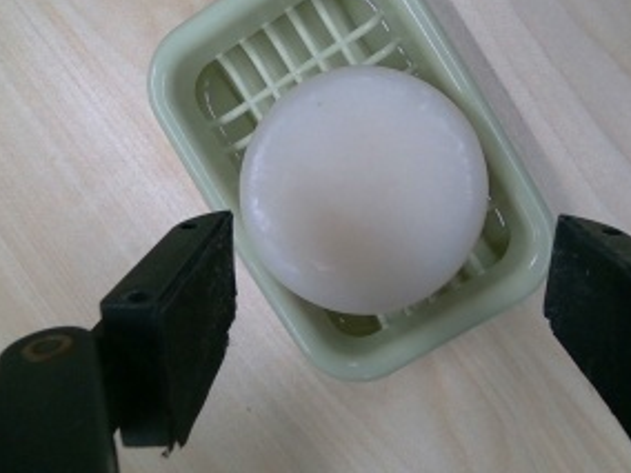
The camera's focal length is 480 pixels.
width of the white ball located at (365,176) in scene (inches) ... 2.5
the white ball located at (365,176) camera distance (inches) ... 4.8
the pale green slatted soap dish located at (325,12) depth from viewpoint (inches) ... 6.1
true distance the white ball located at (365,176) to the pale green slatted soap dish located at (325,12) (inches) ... 2.5
